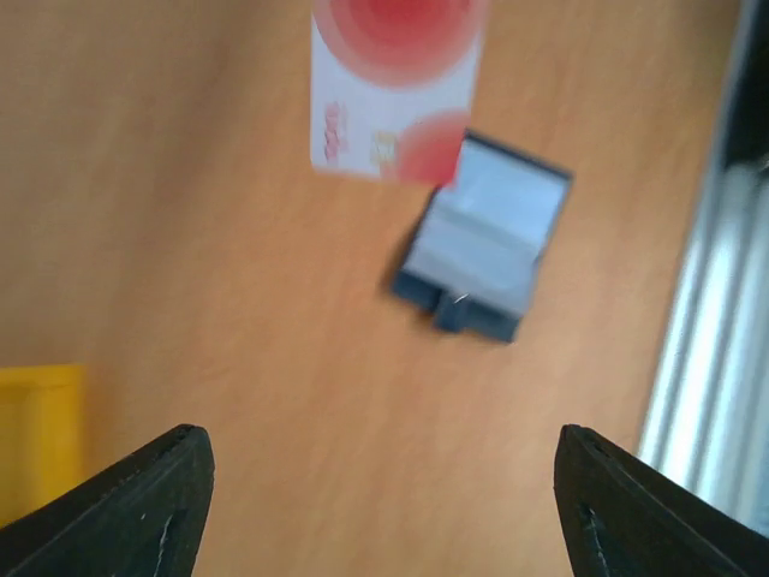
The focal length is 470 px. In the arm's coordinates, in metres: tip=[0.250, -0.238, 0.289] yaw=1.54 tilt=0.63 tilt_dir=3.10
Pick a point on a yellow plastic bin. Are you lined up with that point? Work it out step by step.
Yellow plastic bin: pixel (41, 397)
Spot straight below the gripper: (383, 392)
Offset right in the image ≈ -0.238 m
Offset up in the image ≈ -0.003 m
Image right, in the arm's axes = (cos(yaw), sin(yaw)) = (cos(1.54), sin(1.54)) = (0.031, 1.000)
Image up, in the arm's axes = (-sin(yaw), cos(yaw)) = (-1.000, 0.031)
Move = offset right × image right + offset up × image up = -0.238 × (0.031, 1.000) + (-0.003) × (-1.000, 0.031) = (-0.004, -0.238) m
New position = tip + move = (0.250, -0.238) + (-0.004, -0.238) = (0.246, -0.476) m
Distance to move = √((-0.004)² + (-0.238)²) = 0.238 m
Lined up (within 0.02 m)? 0.238 ≥ 0.02, so no
